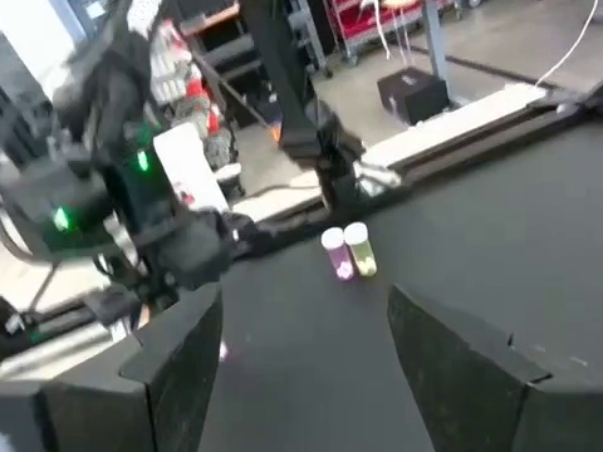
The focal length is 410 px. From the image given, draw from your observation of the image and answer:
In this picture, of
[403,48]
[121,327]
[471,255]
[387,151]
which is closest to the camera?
[471,255]

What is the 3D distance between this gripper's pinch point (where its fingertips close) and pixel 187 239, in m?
0.266

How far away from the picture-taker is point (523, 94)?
0.729 m

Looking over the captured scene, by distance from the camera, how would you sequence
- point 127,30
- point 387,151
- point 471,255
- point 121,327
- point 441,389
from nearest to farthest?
point 441,389, point 127,30, point 471,255, point 121,327, point 387,151

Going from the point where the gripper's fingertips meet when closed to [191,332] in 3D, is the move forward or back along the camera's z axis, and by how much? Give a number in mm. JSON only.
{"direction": "back", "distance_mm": 36}

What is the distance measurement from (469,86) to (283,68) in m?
2.755

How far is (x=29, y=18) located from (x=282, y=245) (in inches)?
184.80

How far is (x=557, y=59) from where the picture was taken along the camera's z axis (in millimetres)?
2716

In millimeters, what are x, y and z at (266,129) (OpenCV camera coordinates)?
(-316, -852, 3601)

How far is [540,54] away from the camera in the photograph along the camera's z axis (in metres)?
2.874

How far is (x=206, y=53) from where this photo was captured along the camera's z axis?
3361 mm

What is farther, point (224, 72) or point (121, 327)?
point (224, 72)

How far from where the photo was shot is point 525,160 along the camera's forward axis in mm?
586

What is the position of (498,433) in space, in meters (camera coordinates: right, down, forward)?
(0.031, 0.033, 0.066)

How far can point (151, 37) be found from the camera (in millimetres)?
349

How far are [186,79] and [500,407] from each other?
2742 millimetres

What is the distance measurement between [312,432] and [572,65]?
9.786 feet

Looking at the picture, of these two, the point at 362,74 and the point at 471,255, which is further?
the point at 362,74

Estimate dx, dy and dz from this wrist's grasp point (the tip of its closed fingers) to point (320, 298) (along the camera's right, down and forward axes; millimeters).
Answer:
(22, 70, 393)

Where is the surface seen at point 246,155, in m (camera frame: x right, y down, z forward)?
(-0.454, -0.579, 3.299)

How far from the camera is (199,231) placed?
360 millimetres

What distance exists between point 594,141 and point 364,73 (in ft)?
11.938

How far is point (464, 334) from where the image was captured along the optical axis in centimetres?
7.6

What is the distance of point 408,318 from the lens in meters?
0.095

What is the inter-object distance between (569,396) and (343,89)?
12.950 feet

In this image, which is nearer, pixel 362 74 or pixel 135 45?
pixel 135 45

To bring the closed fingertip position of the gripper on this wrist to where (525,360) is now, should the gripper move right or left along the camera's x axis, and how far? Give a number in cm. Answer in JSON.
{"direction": "right", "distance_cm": 3.5}
